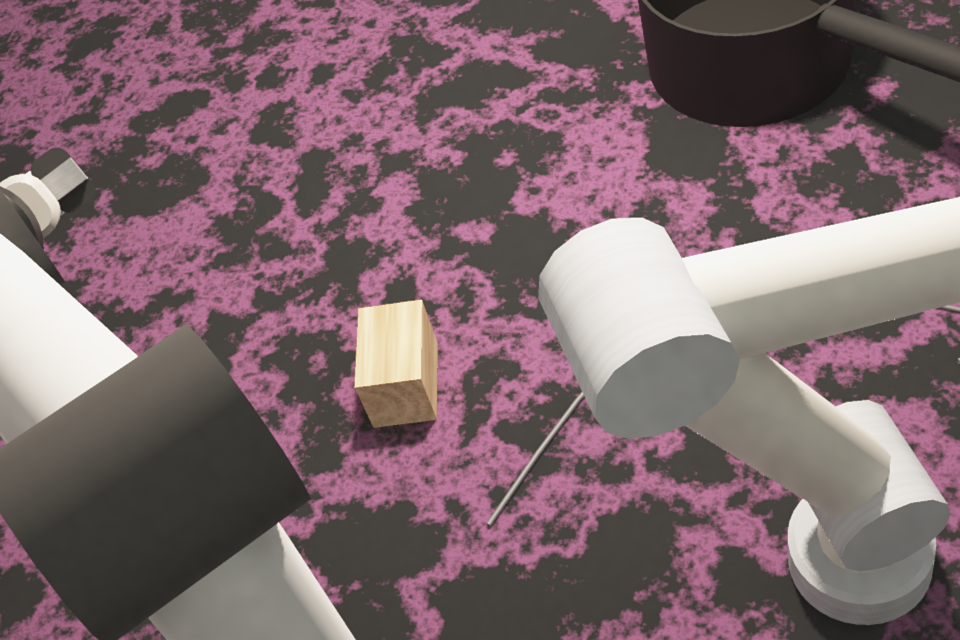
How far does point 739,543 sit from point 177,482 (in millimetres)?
529

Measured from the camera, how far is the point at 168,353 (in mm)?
376

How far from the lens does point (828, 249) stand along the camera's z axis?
573 mm

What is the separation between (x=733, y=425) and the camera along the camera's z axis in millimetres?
591

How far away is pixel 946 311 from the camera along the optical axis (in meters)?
0.894

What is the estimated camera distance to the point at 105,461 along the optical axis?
35.7cm

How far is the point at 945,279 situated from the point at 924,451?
0.270 meters

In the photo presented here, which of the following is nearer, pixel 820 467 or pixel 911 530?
pixel 820 467

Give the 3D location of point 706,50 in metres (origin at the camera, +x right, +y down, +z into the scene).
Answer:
(0.170, -0.202, 0.984)

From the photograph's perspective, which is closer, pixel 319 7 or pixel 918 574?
pixel 918 574

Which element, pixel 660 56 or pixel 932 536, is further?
pixel 660 56

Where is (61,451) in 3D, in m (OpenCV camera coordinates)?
(-0.115, 0.036, 0.360)

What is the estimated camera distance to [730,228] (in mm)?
976

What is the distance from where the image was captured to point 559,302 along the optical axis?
0.552 m

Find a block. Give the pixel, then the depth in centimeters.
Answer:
[396, 364], 89.4 centimeters

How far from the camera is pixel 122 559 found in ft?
1.167

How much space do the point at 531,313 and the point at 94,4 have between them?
633mm

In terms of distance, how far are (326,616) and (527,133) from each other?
27.32 inches
